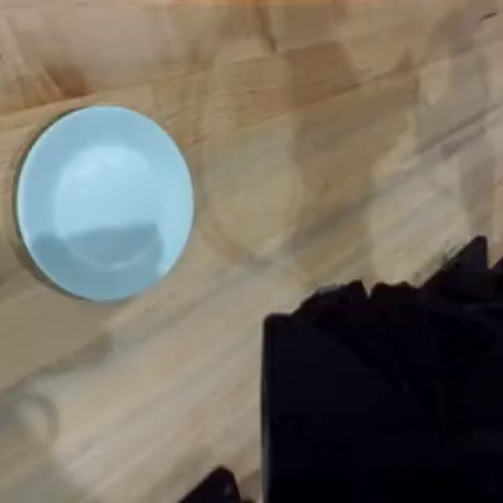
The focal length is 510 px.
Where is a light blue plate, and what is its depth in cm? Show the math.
Pixel: (106, 203)
Edge pixels: (104, 106), (104, 301)
Apparent size = 301 - 106 = 195 px
True size: about 11.4 cm
Distance = focal length * true size / apparent size = 510 * 11.4 / 195 = 29.8 cm
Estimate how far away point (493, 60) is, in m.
0.67
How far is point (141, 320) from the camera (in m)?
0.34
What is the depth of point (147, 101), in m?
0.32
